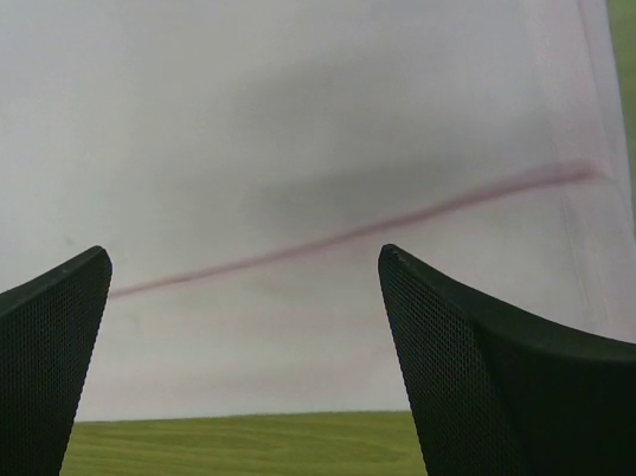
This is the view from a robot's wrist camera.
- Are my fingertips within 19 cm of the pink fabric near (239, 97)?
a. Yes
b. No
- a. Yes
